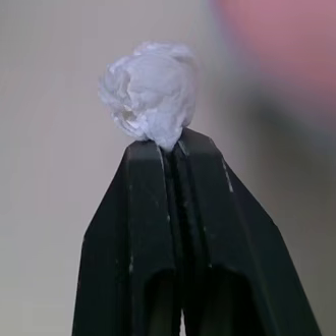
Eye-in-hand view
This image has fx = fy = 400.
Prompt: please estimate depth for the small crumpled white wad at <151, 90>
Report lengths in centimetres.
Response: 9.2 cm.

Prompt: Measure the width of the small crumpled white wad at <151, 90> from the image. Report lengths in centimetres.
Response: 2.3 cm.

